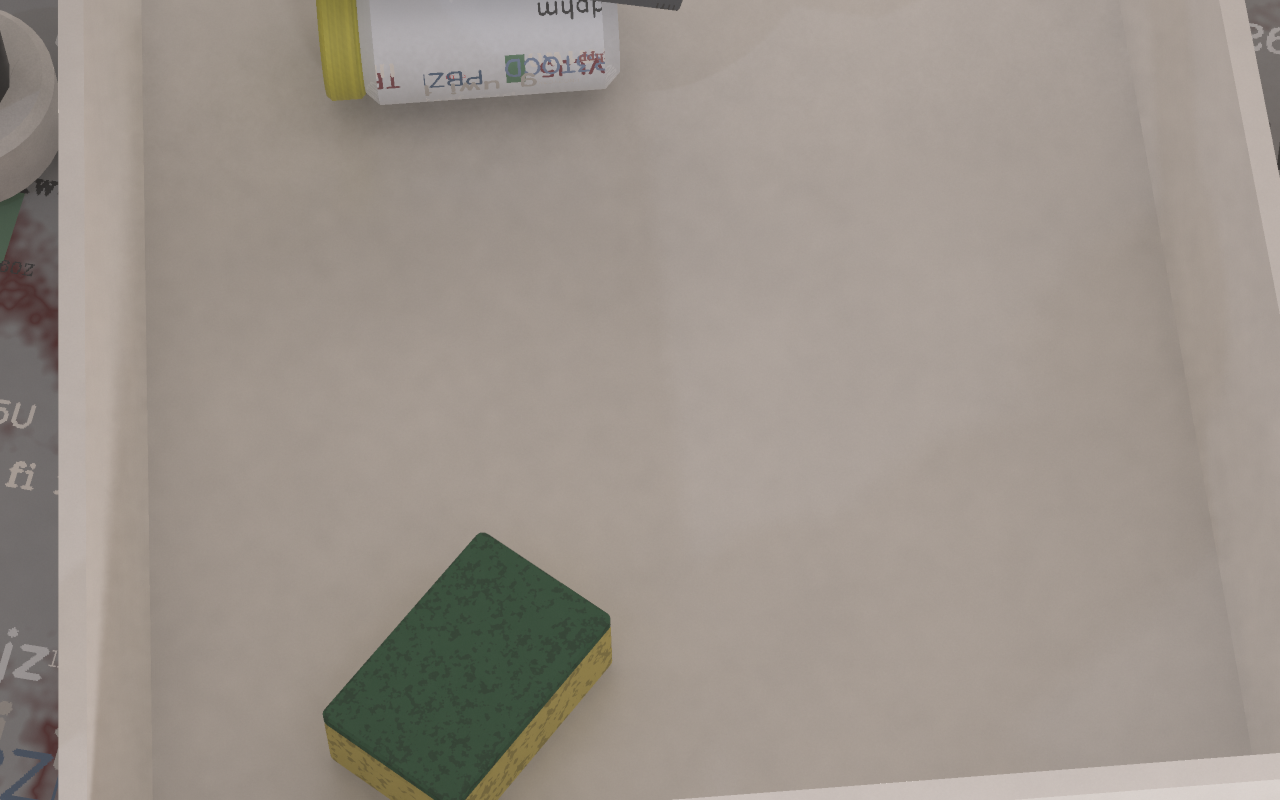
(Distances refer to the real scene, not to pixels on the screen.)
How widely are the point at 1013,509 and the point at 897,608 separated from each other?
59 mm

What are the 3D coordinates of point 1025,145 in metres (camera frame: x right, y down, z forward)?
(0.148, -0.098, 1.449)

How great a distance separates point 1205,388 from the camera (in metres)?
1.357

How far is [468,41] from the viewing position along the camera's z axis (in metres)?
1.411

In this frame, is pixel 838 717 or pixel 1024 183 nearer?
pixel 838 717

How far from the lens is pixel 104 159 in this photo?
1311 millimetres

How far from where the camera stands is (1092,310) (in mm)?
1411

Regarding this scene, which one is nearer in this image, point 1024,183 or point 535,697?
point 535,697

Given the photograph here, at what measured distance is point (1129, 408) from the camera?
1.389 metres

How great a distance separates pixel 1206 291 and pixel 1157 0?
12.3 cm

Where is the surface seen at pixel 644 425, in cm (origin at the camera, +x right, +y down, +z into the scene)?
(0.2, 0.9, 138.8)

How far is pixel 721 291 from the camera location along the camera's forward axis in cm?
141.7

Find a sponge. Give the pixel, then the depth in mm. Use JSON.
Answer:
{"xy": [470, 680], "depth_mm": 1297}

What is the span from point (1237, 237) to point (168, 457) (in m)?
0.397

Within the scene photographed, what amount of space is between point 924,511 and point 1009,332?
8.3 cm

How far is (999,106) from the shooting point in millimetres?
1458

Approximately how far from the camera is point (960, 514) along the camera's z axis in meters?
1.368
